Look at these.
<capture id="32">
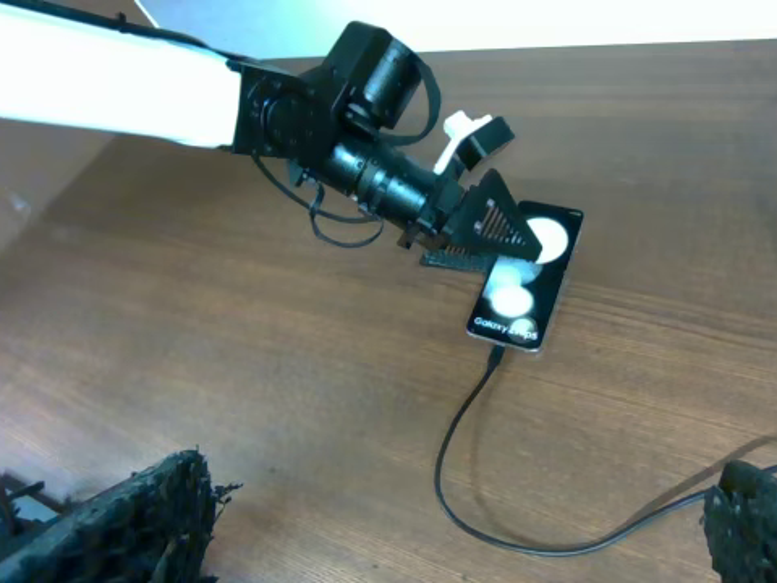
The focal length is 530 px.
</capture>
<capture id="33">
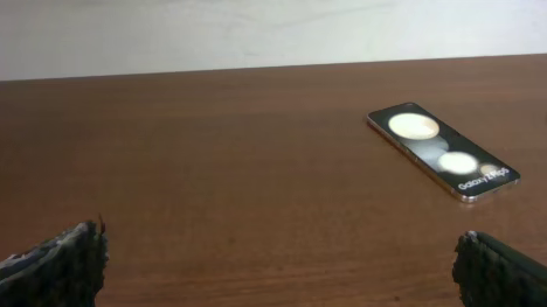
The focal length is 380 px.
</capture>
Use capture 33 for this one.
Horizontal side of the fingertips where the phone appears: right
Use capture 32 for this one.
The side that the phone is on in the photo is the right.
